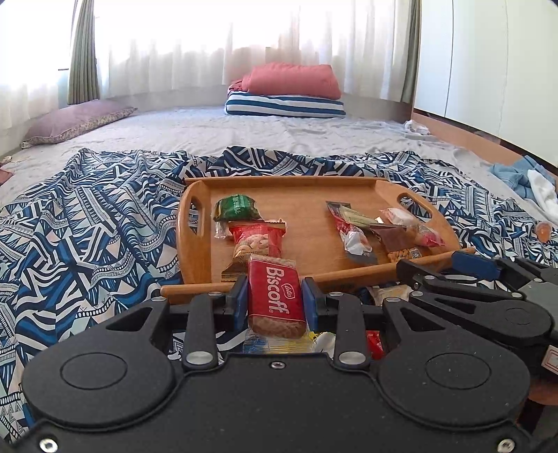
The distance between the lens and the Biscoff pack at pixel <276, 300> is 13.6 cm.
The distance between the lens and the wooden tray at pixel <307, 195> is 42.2 cm.
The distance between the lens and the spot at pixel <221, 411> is 4.3 cm.
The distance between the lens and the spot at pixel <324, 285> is 22.9 cm.
